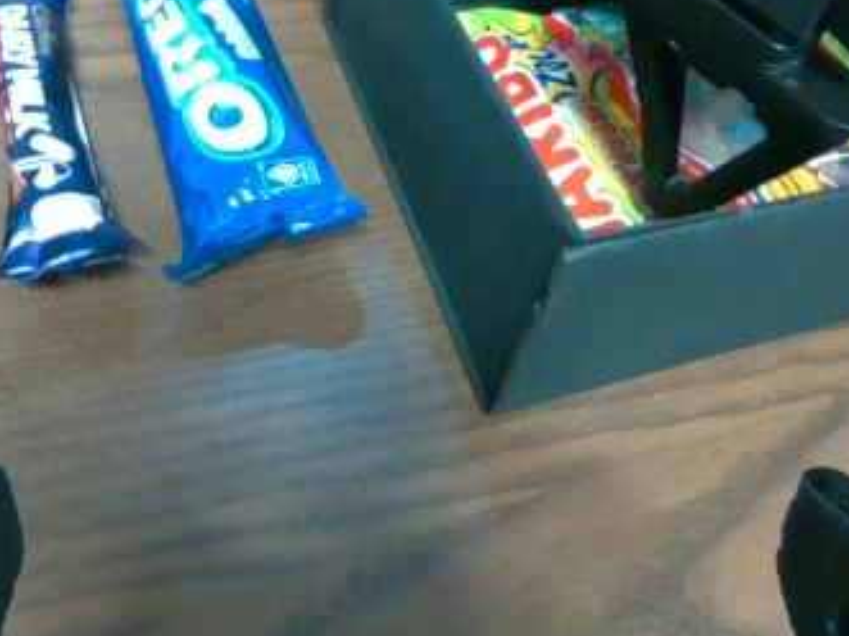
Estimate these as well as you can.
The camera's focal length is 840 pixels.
lateral gap from the fingertips to the blue Oreo pack at (260,191) ... 3.7cm left
the blue Oreo pack at (260,191) forward offset from the jaw tips along the gripper's axis ... 14.6cm
